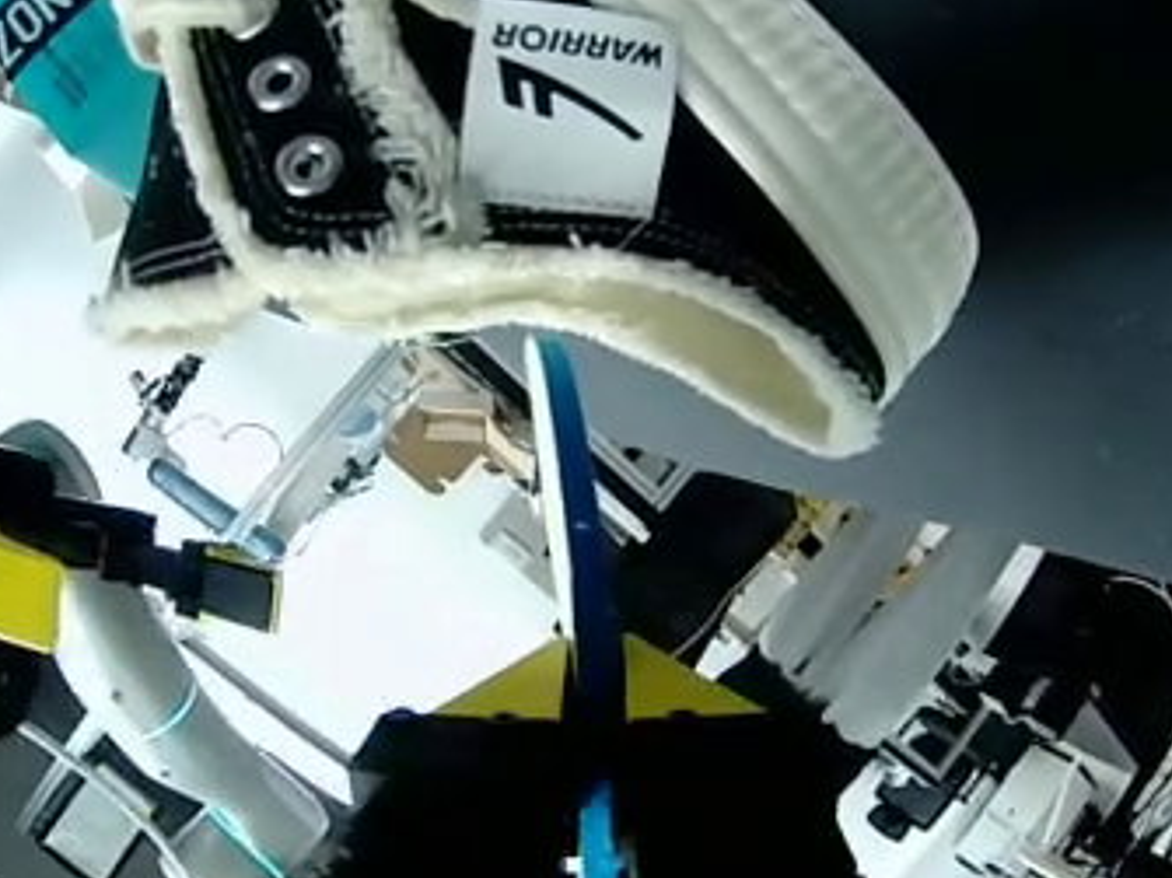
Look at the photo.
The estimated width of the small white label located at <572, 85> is 34mm.
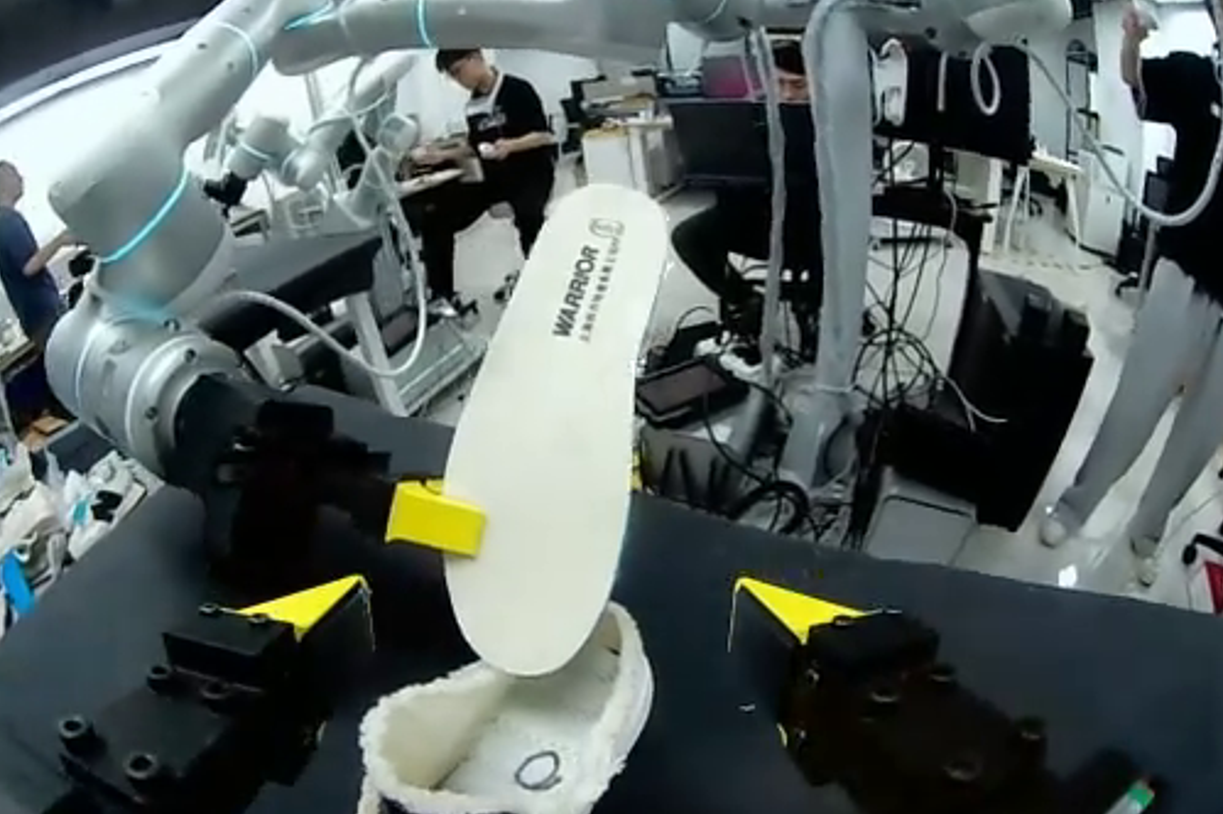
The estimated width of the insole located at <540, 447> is 75mm.
